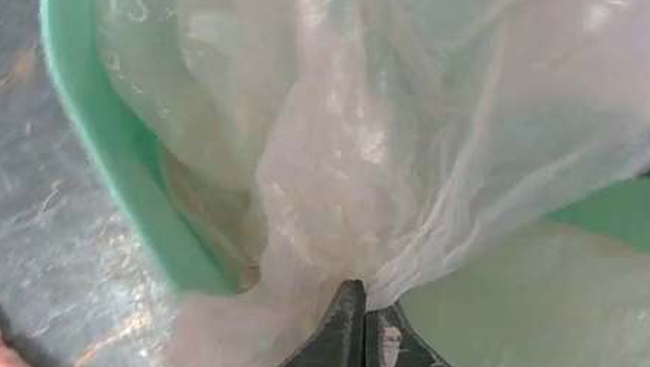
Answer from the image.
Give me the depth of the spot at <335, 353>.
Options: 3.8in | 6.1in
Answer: 3.8in
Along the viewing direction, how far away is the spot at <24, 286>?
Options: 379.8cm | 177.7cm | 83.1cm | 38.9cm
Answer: 38.9cm
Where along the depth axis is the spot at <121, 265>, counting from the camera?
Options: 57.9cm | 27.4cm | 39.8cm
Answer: 39.8cm
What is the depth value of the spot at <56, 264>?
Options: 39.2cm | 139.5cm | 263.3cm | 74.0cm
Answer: 39.2cm
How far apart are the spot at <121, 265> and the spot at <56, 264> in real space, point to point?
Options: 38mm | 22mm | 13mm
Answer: 38mm
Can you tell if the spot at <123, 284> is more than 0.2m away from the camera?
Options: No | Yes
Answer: Yes
